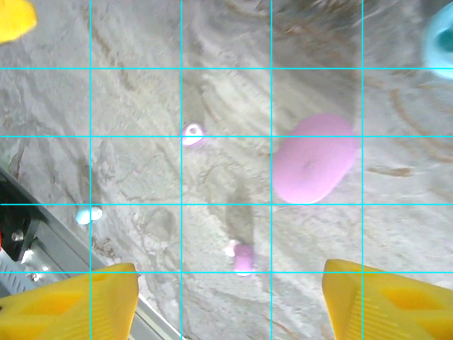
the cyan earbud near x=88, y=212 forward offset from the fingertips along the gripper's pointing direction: 15.8 cm
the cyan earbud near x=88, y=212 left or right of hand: left
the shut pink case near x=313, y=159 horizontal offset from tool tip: right: 5.0 cm
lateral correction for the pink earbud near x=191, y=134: left
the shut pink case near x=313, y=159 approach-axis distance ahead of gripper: 8.0 cm
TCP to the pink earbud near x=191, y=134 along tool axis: 13.2 cm
